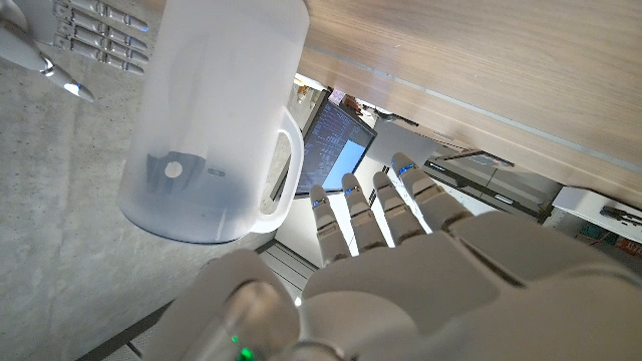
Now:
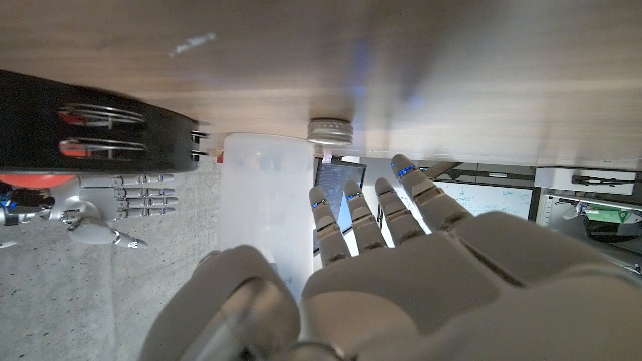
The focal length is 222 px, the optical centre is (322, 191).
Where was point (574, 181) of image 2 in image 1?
[604, 211]
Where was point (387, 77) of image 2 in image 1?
out of view
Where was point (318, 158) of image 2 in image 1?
[326, 91]
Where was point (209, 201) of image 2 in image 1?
hidden
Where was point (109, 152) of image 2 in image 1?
out of view
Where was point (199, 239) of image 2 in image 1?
hidden
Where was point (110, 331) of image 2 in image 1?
[62, 193]
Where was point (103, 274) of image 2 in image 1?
[63, 130]
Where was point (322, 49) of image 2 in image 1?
out of view
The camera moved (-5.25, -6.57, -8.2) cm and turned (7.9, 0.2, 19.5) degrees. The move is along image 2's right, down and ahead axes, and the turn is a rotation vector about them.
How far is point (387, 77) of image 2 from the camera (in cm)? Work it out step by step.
In image 1: out of view, so can't triangulate
Depth ≈ 8.8 cm
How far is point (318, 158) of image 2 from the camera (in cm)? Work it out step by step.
In image 1: (326, 91)
Lens distortion: small, but non-square pixels can throw off triangulation
Depth ≈ 77.8 cm
